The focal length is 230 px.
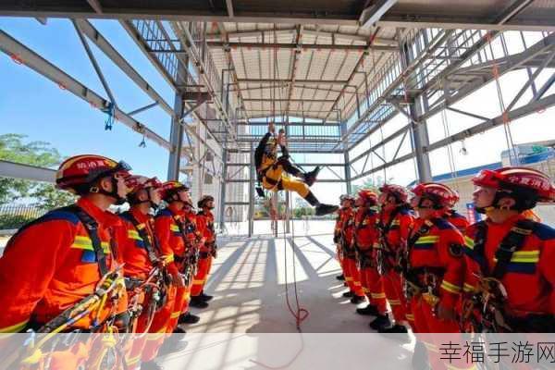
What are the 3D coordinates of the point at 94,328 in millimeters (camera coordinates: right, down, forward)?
(-1184, 932, 1497)

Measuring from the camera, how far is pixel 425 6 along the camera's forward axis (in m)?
3.11

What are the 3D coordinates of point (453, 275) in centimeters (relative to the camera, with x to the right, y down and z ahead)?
(154, 79, 202)

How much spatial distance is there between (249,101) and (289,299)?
11.6 m

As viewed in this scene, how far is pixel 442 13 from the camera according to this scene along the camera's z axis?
317cm

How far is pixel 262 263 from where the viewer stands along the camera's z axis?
26.1 feet

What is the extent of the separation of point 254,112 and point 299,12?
12332mm

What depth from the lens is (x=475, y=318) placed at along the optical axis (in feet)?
5.97

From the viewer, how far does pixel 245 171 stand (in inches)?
623

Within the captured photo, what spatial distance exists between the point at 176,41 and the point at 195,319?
281 inches

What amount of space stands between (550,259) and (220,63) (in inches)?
459

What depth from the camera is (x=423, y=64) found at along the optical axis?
596 cm

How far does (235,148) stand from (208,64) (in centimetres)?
659

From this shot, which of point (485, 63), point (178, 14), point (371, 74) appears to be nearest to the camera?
point (178, 14)

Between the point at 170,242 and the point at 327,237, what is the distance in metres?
12.4

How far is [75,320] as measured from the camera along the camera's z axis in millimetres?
1284

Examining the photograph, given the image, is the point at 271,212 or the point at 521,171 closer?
the point at 521,171

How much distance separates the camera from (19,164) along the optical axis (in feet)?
10.0

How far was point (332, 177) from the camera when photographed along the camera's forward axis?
1586 cm

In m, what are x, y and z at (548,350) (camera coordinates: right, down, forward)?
(1.74, 1.06, 1.48)

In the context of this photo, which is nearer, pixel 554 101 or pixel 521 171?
pixel 521 171

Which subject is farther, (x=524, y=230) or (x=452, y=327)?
(x=452, y=327)

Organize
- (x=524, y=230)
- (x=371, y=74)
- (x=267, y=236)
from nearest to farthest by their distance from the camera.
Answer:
(x=524, y=230) < (x=371, y=74) < (x=267, y=236)
